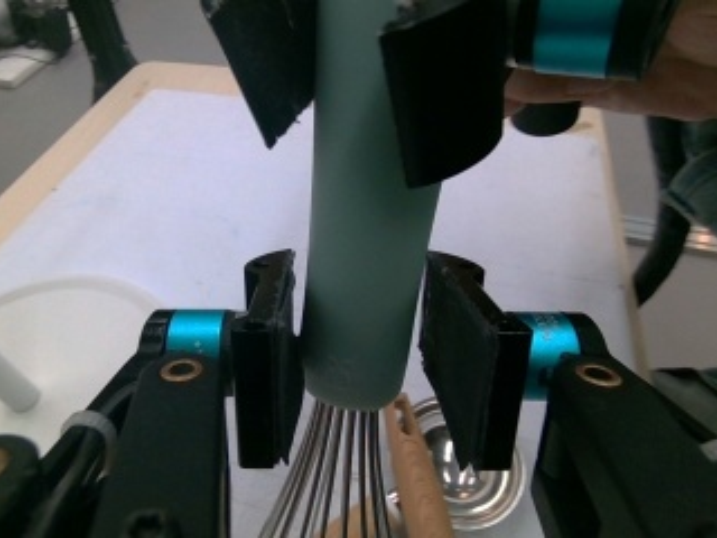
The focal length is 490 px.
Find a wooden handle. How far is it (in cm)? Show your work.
Location: (417, 485)
Edge pixels: (394, 473), (431, 464)
Size in the image = sqrt((431 - 394)**2 + (473 - 464)**2) = 38 px
Physical size ~ 2.0 cm
Distance from the camera = focal length * physical size / size in the image = 490 * 2.0 / 38 = 25.8 cm
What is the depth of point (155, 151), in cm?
50.0
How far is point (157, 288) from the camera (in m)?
0.381
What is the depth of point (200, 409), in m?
0.060
